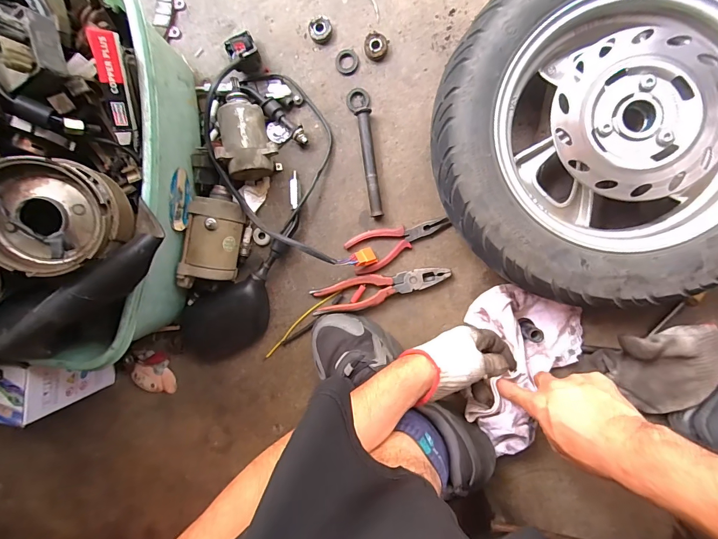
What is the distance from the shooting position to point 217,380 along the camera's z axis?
1.824 ft

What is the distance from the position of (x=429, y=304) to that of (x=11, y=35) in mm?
501

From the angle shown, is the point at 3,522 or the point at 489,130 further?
the point at 3,522

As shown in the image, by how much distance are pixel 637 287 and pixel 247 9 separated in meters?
0.613

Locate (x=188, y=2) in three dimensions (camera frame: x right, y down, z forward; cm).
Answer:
(-24.9, -39.0, 53.0)

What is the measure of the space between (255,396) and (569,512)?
0.475 m

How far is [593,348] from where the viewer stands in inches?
18.91

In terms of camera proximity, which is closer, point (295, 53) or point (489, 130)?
point (489, 130)

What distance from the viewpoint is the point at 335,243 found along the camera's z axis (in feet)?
1.723

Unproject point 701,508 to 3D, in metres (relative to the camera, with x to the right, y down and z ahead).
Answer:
(0.233, 0.163, 0.247)

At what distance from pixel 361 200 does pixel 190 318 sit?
0.996ft

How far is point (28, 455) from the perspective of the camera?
1.919 feet

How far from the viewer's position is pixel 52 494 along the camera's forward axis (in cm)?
58.5

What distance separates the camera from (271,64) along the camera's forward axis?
0.515m

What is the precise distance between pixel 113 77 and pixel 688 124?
1.851 ft

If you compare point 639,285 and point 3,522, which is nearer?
point 639,285

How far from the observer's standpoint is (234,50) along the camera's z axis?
19.53 inches

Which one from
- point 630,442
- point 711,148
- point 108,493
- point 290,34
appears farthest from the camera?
point 108,493

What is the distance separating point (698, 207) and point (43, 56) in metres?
0.644

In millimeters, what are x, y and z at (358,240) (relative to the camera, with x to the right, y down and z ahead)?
(0, -41, 512)

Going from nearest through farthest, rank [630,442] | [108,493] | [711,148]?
1. [630,442]
2. [711,148]
3. [108,493]

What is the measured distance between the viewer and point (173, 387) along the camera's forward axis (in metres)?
0.564

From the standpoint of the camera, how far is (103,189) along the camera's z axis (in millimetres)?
330
